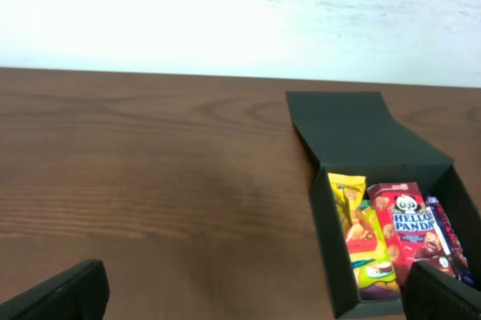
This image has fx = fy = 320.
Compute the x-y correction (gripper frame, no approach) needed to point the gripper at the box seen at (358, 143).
Shift 6.4 inches right and 4.8 inches down.
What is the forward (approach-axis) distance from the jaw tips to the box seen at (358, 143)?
About 15.7 inches, forward only.
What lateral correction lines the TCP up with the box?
For the box: 6.4 inches right.
